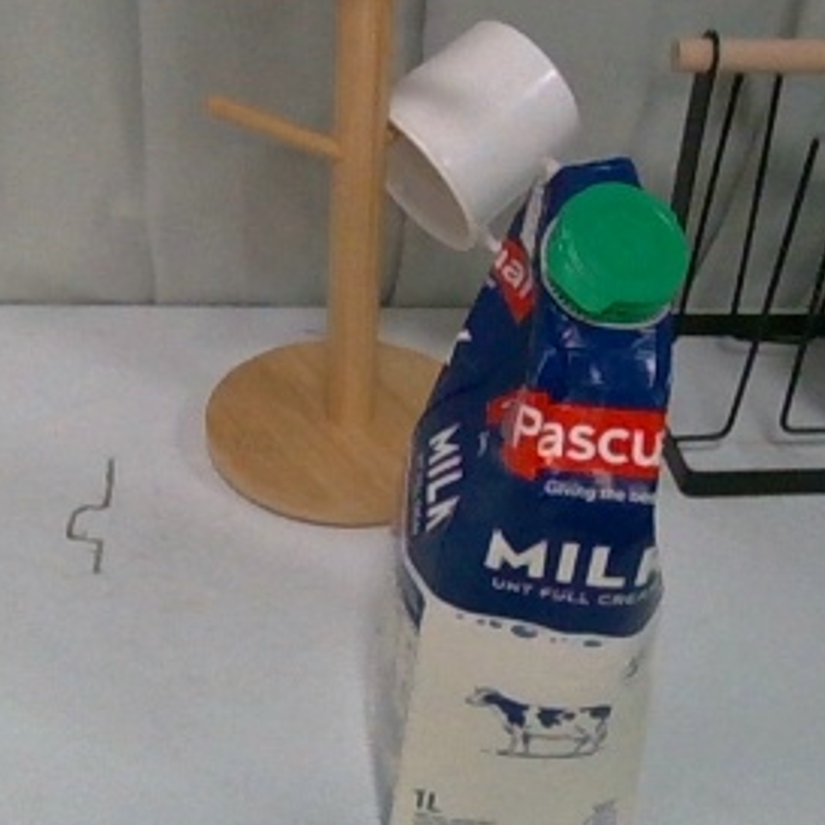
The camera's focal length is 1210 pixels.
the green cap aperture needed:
3.0 cm.
